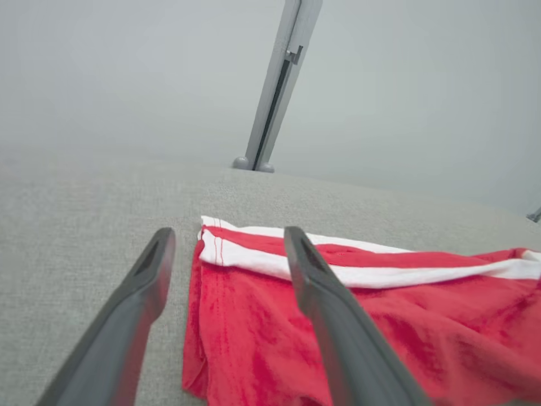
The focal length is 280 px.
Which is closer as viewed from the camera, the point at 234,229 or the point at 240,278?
the point at 240,278

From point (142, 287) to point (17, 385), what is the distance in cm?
11.8

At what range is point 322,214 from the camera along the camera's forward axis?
326mm

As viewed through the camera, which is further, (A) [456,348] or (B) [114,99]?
(B) [114,99]

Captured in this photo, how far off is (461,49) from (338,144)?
0.323m

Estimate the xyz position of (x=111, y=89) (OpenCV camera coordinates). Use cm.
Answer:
(-33.0, -23.7, 54.6)

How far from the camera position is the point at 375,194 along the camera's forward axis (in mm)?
435

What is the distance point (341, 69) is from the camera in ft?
2.056

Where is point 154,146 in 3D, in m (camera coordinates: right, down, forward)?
(-0.277, -0.135, 0.639)

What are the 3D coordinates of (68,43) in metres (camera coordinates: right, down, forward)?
(-0.379, -0.303, 0.480)

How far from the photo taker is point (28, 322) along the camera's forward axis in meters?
0.136

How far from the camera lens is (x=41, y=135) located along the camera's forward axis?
55.8 cm

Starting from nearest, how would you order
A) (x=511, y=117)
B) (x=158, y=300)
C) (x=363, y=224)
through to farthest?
(x=158, y=300)
(x=363, y=224)
(x=511, y=117)

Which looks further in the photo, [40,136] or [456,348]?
[40,136]

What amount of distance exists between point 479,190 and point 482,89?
13.84 inches

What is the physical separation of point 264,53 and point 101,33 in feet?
1.040

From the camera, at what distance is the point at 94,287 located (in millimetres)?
167

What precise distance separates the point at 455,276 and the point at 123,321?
0.804ft

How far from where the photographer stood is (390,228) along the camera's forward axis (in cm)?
34.2

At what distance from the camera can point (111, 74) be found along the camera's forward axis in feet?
1.738

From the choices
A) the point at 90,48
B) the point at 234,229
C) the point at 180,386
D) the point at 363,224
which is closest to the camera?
the point at 180,386

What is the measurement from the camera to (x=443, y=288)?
0.713 feet

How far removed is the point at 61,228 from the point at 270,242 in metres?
0.169
